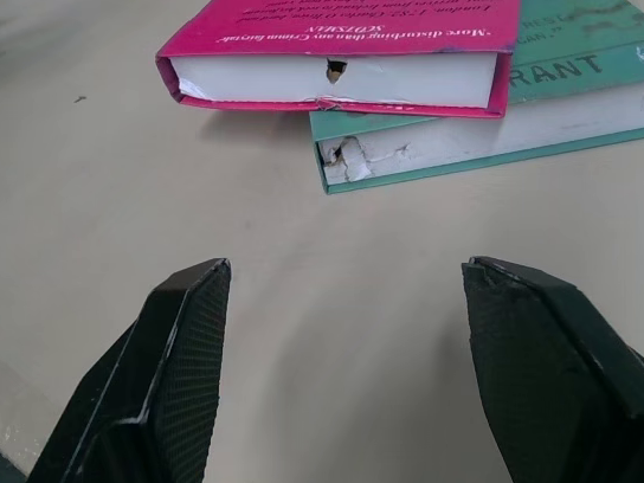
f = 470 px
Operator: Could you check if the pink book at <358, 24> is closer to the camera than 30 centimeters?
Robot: Yes.
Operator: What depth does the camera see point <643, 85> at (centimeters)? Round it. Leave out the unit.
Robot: 19
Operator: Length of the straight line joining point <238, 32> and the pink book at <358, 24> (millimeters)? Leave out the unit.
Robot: 56
